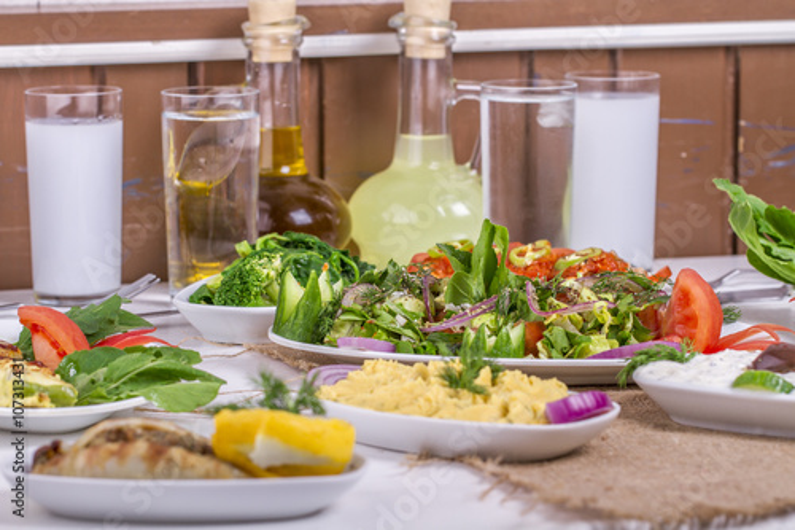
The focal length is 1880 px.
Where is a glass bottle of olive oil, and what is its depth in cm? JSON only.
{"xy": [285, 137], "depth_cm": 144.1}
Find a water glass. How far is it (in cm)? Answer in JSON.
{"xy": [73, 191], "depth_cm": 135.9}
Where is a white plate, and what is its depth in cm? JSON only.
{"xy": [523, 365], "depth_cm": 110.1}
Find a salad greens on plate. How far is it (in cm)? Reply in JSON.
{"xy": [474, 306], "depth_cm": 115.4}
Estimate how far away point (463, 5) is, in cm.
155.6
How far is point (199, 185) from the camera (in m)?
1.355
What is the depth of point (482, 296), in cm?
116.3
